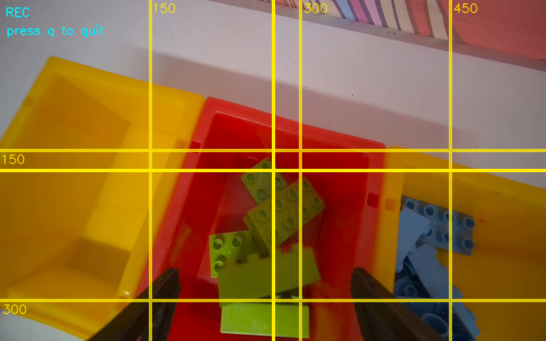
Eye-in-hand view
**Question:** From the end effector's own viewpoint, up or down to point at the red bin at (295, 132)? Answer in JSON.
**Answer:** {"answer": "up"}

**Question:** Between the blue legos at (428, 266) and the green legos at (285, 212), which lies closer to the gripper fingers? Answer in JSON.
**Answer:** {"answer": "green legos"}

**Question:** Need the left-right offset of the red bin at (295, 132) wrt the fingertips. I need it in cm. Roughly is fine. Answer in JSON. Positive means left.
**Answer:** {"left_cm": -2}

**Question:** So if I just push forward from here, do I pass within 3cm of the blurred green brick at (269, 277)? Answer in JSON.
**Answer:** {"answer": false}

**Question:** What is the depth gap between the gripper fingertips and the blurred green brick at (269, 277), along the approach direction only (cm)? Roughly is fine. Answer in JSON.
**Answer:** {"answer_cm": 3}

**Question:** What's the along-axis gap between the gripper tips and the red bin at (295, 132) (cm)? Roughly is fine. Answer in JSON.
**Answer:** {"answer_cm": 6}

